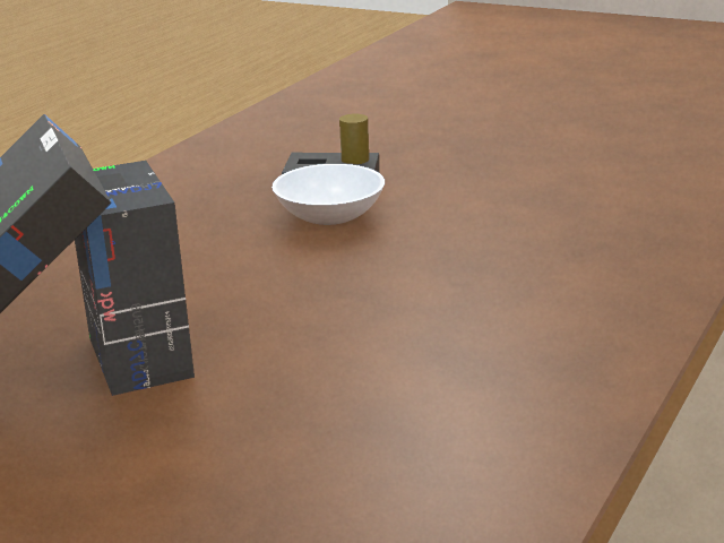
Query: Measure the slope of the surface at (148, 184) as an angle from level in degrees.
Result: 0 deg
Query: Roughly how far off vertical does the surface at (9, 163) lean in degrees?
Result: 52 deg
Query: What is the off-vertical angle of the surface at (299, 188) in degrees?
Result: 37 deg
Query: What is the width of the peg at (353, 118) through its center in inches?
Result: 1.0 inches
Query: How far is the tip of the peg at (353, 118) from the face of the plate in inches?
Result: 1.5 inches
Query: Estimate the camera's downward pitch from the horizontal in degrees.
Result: 25 deg
